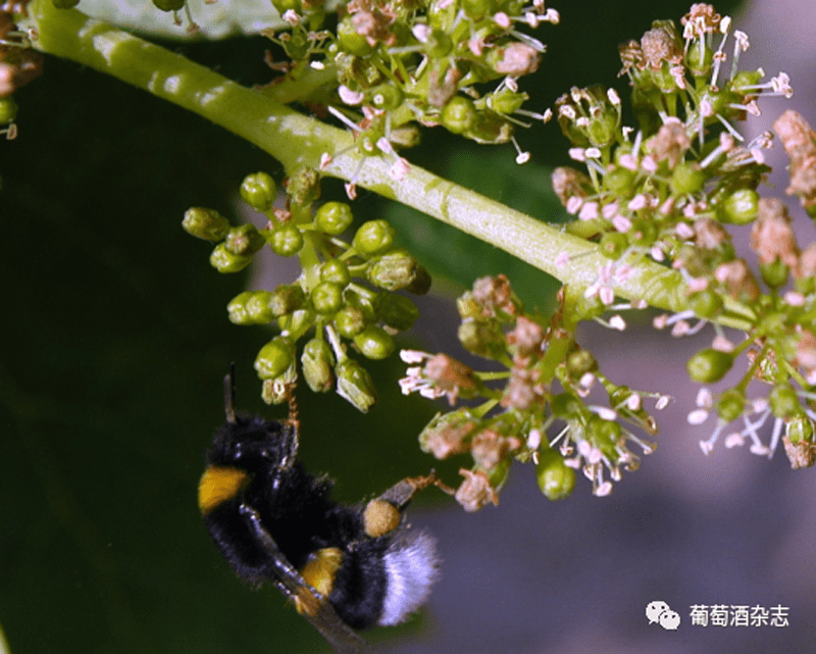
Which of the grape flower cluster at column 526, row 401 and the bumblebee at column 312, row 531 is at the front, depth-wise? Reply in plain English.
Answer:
Comparing how far the grape flower cluster at column 526, row 401 and the bumblebee at column 312, row 531 are from the camera, the nearer is the grape flower cluster.
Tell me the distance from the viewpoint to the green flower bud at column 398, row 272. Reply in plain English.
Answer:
From where the picture was taken, the green flower bud at column 398, row 272 is about 7 centimetres away.
